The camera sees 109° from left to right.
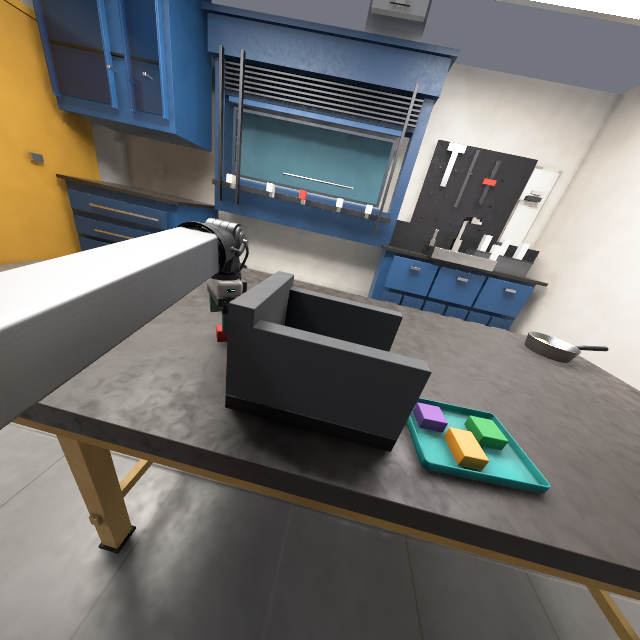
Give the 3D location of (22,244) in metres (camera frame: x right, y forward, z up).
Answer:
(-3.300, 2.487, 0.837)

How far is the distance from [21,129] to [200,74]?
189.8 cm

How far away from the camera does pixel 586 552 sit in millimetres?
317

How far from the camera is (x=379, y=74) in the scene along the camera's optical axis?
2.32 m

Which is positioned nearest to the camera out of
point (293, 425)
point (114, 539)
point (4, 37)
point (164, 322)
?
point (293, 425)

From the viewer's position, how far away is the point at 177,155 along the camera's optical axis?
333.8 cm

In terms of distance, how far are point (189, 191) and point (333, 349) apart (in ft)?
14.16

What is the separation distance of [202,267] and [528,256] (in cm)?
407.3

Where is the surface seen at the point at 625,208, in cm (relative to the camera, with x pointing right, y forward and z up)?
(297.4, 218.3, 108.5)

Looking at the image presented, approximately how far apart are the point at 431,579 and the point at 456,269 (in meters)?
2.89

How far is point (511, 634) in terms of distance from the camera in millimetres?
765

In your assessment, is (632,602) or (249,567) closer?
(249,567)

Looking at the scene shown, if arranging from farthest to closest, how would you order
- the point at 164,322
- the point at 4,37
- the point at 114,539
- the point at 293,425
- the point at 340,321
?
the point at 4,37 → the point at 114,539 → the point at 164,322 → the point at 340,321 → the point at 293,425

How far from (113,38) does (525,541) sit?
164.75 inches

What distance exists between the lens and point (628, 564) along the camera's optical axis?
314 mm

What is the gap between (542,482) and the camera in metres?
0.39

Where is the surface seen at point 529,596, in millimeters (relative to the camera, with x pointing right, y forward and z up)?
(804, 861, -1062)

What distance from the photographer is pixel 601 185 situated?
2455 millimetres

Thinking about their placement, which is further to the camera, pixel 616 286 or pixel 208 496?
pixel 616 286

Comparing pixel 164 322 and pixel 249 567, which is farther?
pixel 249 567

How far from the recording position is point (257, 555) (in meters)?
0.81

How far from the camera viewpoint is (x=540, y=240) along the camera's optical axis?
3065 millimetres

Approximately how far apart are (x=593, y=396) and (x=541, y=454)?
1.697 feet
